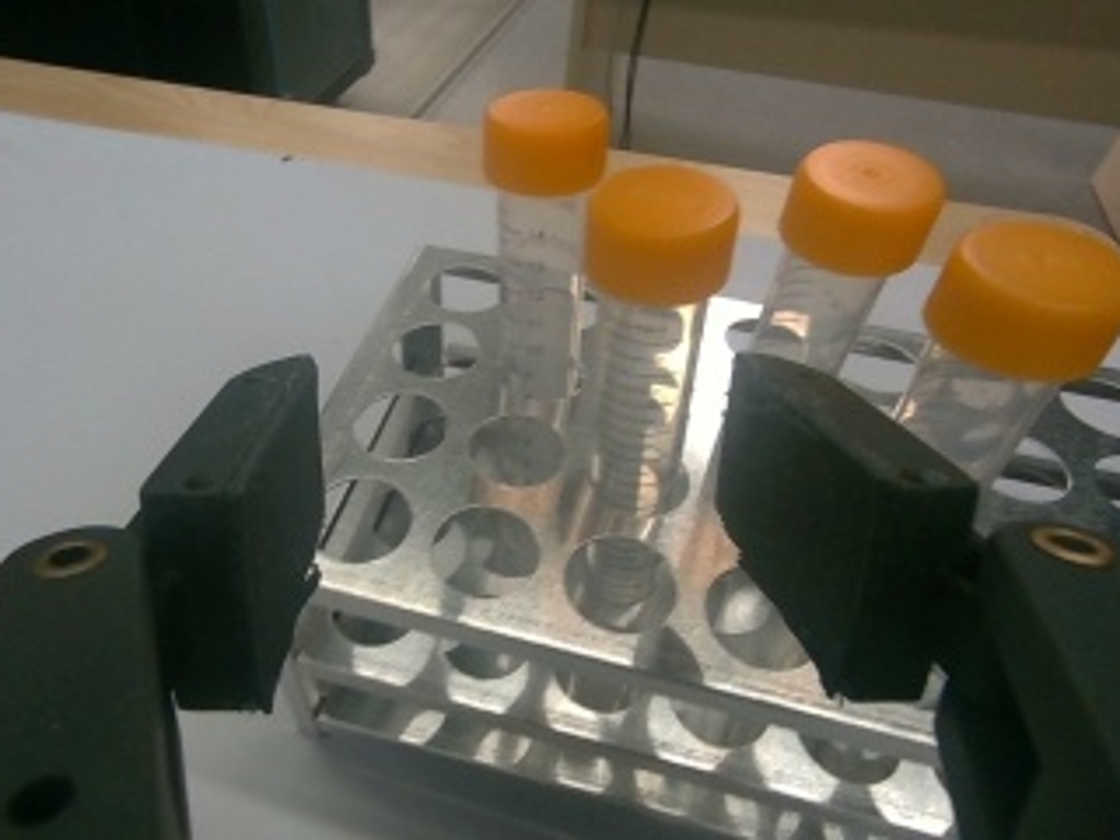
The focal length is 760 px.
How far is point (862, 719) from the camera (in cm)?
10.7
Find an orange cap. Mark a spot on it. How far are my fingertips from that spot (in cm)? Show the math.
Where the fingertips would meet: pixel (527, 478), depth ≈ 11.2 cm
Orange cap: pixel (862, 208), depth ≈ 10.5 cm
Forward = object depth − fingertip depth = 10.5 − 11.2 = -0.7 cm
Right of the fingertips ≈ 4.6 cm
Down from the fingertips ≈ -3.8 cm
Total distance = √(forward² + right² + down²) = √((-0.7)² + 4.6² + (-3.8)²) = 6.0 cm
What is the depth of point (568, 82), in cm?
147.3
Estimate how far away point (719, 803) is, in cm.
15.6
